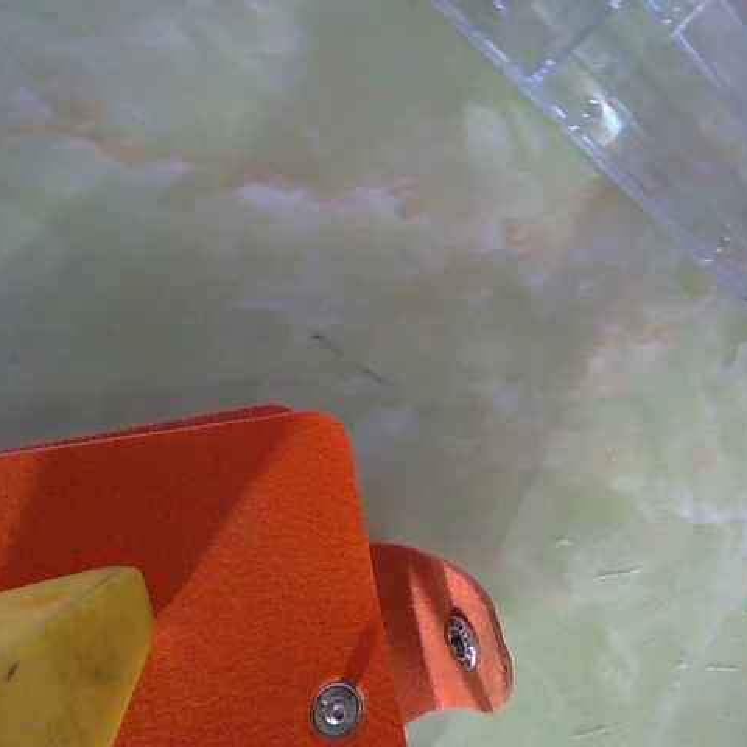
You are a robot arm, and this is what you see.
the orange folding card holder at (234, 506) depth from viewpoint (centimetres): 10
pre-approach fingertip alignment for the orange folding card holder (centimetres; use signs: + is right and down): -4, +0
